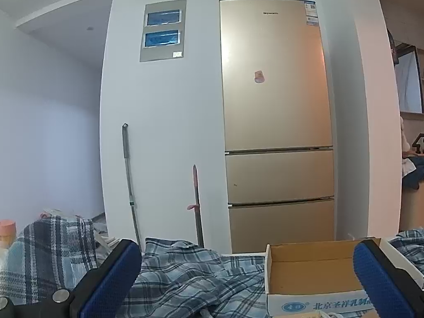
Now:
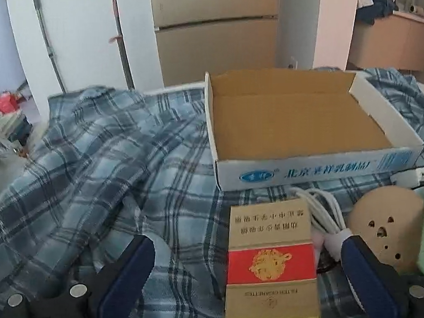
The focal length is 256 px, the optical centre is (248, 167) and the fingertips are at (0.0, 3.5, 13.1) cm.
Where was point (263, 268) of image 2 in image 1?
out of view
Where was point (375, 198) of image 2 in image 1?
[372, 314]
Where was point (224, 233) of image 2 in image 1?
out of view
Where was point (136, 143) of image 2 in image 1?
[213, 283]
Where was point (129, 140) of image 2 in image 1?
[208, 281]
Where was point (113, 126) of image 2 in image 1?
[197, 270]
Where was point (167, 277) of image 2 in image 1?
out of view
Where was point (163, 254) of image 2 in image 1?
out of view
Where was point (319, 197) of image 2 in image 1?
[332, 315]
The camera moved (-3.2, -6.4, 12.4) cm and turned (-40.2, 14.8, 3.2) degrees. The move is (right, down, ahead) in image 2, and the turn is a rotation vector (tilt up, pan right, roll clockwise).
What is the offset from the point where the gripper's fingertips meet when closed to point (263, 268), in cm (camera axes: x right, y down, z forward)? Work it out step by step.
In image 1: out of view, so can't triangulate
Depth by eye: about 14.7 cm
Right of the camera: about 0.9 cm
Down from the camera: about 6.2 cm
From the fingertips = (right, down, depth) - fingertips = (0.9, 6.2, 14.7) - (0.0, 3.5, 13.1) = (0.9, 2.7, 1.6) cm
Between the fingers? no
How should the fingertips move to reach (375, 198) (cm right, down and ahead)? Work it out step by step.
In image 1: (372, 314)
Lens distortion: too large to triangulate
Depth by eye: about 19.4 cm
Right of the camera: about 10.7 cm
Down from the camera: about 2.7 cm
From the fingertips = (right, down, depth) - fingertips = (10.7, 2.7, 19.4) - (0.0, 3.5, 13.1) = (10.7, -0.8, 6.3) cm
Between the fingers? no
